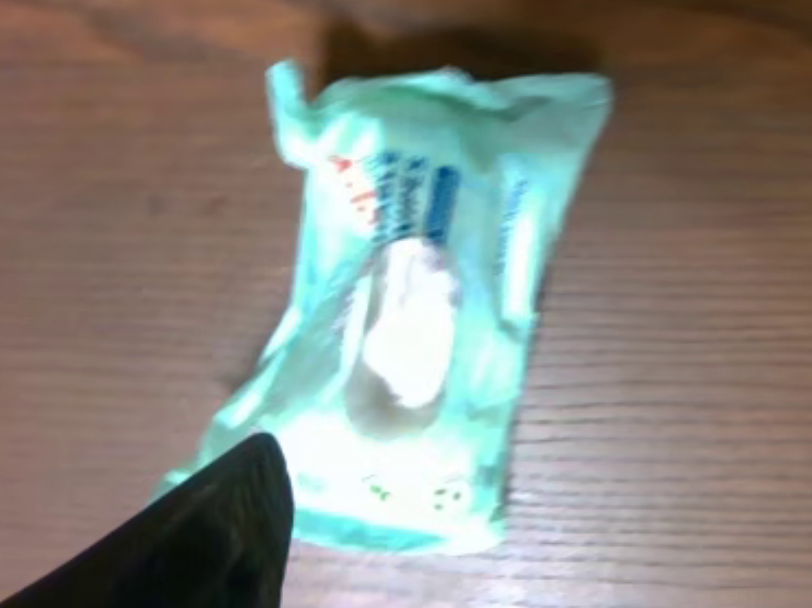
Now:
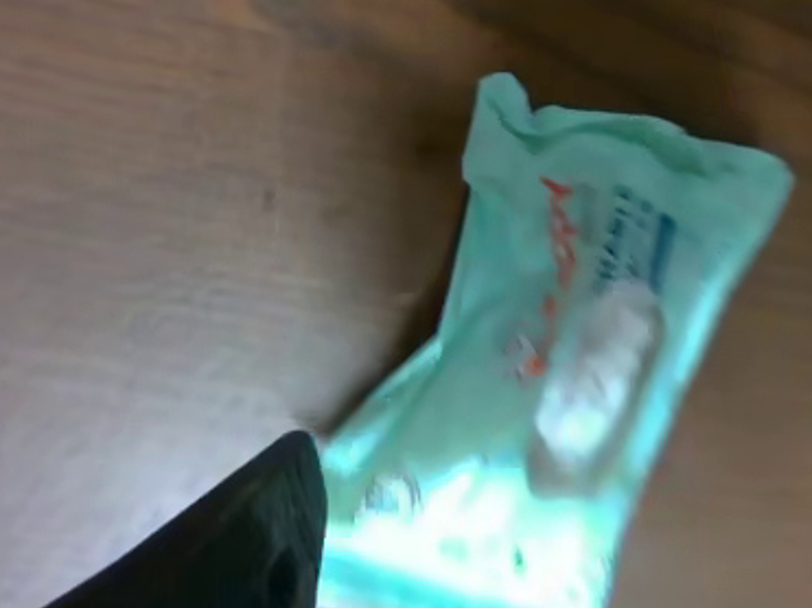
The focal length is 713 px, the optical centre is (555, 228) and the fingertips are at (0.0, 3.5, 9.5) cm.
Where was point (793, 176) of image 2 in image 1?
[617, 93]
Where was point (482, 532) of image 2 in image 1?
[333, 469]
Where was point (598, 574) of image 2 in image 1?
[467, 492]
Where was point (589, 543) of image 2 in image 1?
[445, 478]
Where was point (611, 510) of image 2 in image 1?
[460, 440]
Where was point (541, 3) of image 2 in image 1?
out of view
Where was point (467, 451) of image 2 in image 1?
[304, 402]
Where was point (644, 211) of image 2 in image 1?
[416, 169]
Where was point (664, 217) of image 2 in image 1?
[443, 170]
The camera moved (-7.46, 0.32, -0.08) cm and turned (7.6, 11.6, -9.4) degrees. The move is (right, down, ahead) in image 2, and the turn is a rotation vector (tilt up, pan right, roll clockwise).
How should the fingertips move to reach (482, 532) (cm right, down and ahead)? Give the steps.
In image 1: (333, 469)
Lens distortion: small
Without the rotation = (333, 469) rotated by (-7.6, -11.6, 9.4) degrees = (91, 551)
Parallax in x = 91 − 482 = -391 px
Pixels from centre = 91 − 555 = -464 px
Depth = (focal length × move right − pixels from centre × move ahead) / parallax = (713 × (-7.46) − (-464) × (-0.08)) / (-391) = (-5318.98 − 37.12) / (-391) = -5356.1 / (-391) = 13.7 cm
Right of the camera = (x − centre x) × depth / focal length = (482 − 555) × 13.7 / 713 = -1.4 cm
Down from the camera = (y − centre y) × depth / focal length = (532 − 228) × 13.7 / 713 = 5.8 cm
From the fingertips = (right, down, depth) − fingertips = (-1.4, 5.8, 13.7) − (0.0, 3.5, 9.5) = (-1.4, 2.3, 4.2) cm
Between the fingers? no
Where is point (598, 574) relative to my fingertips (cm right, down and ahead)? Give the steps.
In image 1: (467, 492)
Lens distortion: small
Without the rotation = (467, 492) rotated by (-7.6, -11.6, 9.4) degrees = (248, 591)
Parallax in x = 248 − 598 = -350 px
Pixels from centre = 248 − 555 = -307 px
Depth = (focal length × move right − pixels from centre × move ahead) / parallax = (713 × (-7.46) − (-307) × (-0.08)) / (-350) = (-5318.98 − 24.56) / (-350) = -5343.54 / (-350) = 15.3 cm
Right of the camera = (x − centre x) × depth / focal length = (598 − 555) × 15.3 / 713 = 0.9 cm
Down from the camera = (y − centre y) × depth / focal length = (574 − 228) × 15.3 / 713 = 7.4 cm
From the fingertips = (right, down, depth) − fingertips = (0.9, 7.4, 15.3) − (0.0, 3.5, 9.5) = (0.9, 3.9, 5.8) cm
Between the fingers? no
